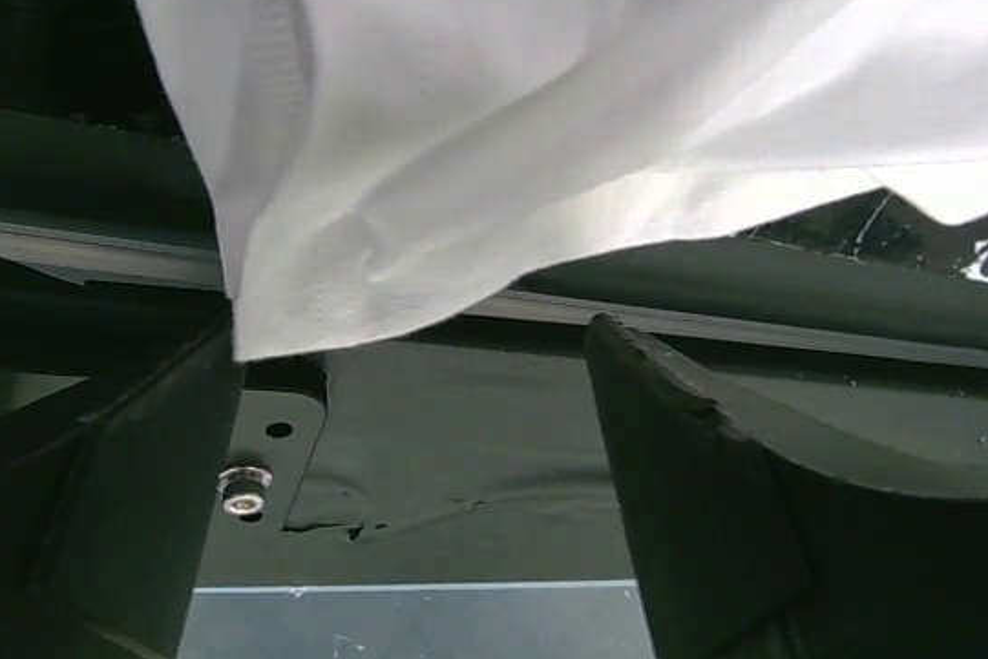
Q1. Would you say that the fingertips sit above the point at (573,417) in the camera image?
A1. yes

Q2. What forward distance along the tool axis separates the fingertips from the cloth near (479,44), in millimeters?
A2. 6

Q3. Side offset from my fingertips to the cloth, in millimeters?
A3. right 10

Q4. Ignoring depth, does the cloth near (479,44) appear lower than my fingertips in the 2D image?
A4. no

